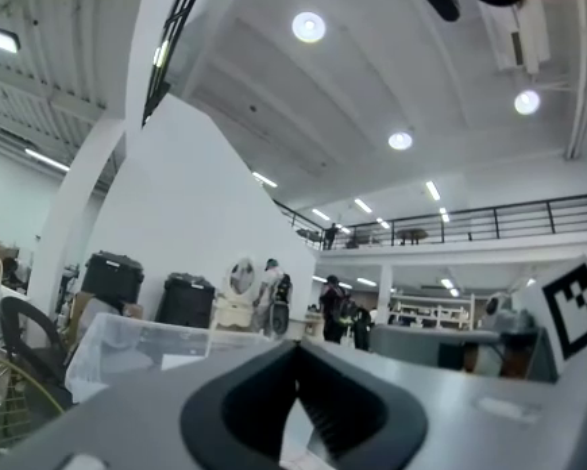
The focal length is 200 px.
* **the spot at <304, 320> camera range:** 342 cm
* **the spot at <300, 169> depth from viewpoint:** 788 cm
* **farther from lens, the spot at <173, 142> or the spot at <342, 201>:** the spot at <342, 201>
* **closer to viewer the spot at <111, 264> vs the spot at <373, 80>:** the spot at <111, 264>
